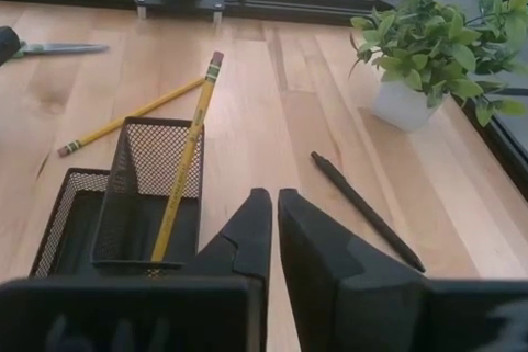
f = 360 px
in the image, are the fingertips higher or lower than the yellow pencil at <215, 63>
lower
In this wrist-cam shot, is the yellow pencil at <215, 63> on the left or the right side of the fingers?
left
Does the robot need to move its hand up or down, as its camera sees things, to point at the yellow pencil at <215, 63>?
up
